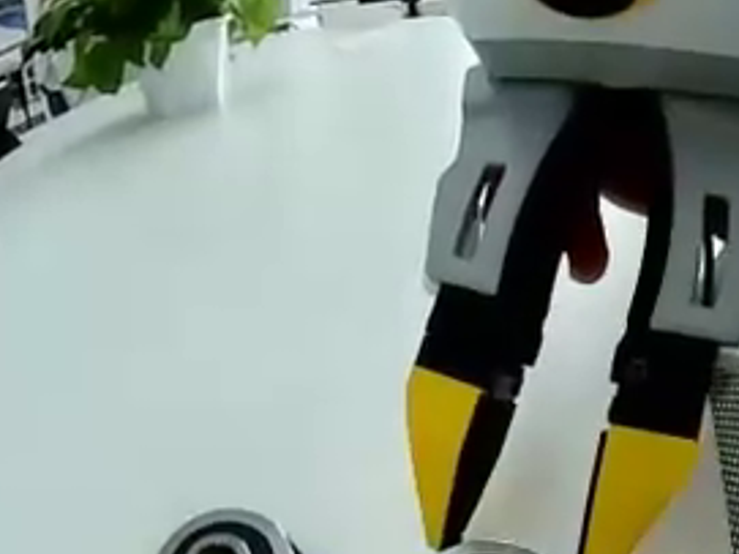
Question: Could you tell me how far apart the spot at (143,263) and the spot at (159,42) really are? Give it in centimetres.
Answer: 49.2 cm

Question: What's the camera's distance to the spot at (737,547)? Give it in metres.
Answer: 0.133 m

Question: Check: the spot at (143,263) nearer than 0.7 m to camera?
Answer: Yes

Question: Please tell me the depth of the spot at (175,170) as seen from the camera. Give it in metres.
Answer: 0.535 m

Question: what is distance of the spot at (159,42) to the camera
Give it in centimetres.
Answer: 71.1 cm

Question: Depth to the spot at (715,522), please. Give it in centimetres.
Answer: 13.5 cm

